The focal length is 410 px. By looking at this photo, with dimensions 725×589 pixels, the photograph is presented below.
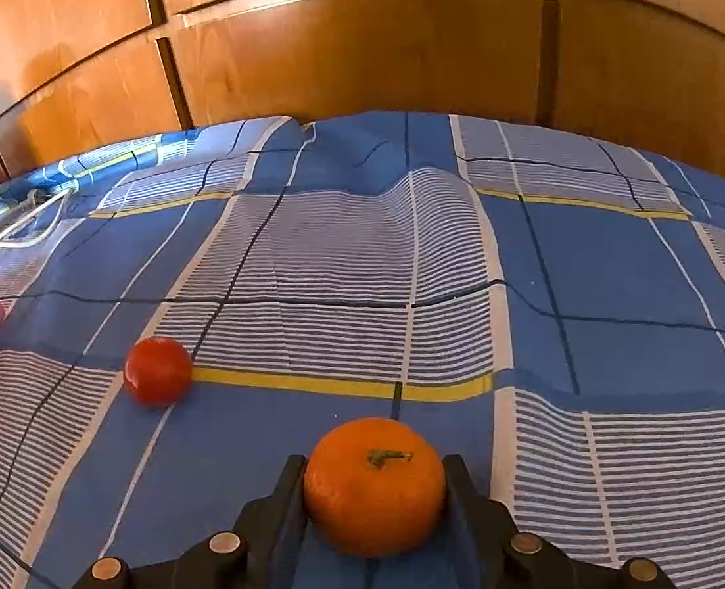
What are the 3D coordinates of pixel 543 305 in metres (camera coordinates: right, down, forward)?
(0.083, 0.003, 0.174)

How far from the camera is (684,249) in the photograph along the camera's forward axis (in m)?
0.200

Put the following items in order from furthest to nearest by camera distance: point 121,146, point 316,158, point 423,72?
point 121,146
point 423,72
point 316,158

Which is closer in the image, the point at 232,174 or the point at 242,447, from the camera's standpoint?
the point at 242,447

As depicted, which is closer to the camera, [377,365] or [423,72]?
[377,365]

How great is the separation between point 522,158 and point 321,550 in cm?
29.1

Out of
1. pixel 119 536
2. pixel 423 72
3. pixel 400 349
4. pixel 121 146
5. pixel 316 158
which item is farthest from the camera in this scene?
pixel 121 146

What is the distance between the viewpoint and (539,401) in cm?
12.5

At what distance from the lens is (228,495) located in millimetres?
120

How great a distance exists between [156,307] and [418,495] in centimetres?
18.0

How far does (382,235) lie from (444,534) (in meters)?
0.160

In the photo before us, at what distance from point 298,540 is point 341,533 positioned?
0.011m

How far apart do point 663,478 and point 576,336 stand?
0.074m

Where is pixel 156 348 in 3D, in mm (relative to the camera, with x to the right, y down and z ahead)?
(-85, 19, 149)

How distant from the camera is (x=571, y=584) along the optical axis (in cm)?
5.4

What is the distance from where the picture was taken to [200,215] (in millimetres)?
275

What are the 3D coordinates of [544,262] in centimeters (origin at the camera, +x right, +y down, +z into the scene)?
(9.6, -1.9, 19.9)

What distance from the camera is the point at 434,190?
23.2 centimetres

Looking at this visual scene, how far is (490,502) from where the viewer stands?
0.086 m

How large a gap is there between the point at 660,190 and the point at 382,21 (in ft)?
0.940

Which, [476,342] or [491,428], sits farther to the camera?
[476,342]

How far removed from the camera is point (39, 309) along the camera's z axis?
0.722 ft

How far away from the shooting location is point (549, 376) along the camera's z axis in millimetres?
138
